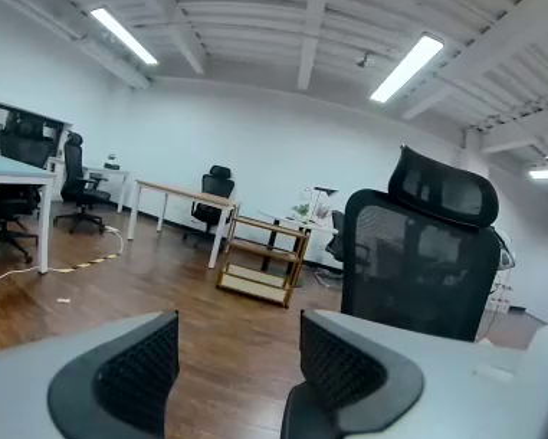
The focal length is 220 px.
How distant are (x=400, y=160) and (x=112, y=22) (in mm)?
2823

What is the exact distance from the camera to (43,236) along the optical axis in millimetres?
999

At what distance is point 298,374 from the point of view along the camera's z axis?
1.13 m

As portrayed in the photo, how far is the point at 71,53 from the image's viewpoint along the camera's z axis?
1.90m

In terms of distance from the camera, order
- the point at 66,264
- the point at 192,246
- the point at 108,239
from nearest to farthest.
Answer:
1. the point at 66,264
2. the point at 108,239
3. the point at 192,246

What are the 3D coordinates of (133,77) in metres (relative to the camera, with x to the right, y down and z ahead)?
(-2.285, -2.395, 2.717)

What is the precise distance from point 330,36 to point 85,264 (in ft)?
11.41

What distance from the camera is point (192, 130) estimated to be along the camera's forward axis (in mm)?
3204

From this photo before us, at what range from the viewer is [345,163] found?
3214mm

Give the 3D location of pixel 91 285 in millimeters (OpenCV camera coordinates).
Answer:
(-1285, 502, 1200)

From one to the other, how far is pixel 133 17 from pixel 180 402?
3.97 meters

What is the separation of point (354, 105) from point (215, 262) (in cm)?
299.3

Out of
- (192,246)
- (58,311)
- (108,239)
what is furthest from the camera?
(192,246)

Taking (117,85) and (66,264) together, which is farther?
(117,85)

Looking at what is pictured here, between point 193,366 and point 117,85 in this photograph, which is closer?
point 193,366

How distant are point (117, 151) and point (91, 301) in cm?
331.1

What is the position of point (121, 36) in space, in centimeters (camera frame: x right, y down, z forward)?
(-165.1, -208.3, 159.8)

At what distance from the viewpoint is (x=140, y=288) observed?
4.737 feet

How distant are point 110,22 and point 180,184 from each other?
2.49 metres

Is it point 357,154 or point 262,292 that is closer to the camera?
point 262,292

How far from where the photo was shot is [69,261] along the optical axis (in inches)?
52.48

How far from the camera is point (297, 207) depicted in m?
2.29

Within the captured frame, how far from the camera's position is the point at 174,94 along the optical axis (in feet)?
10.28
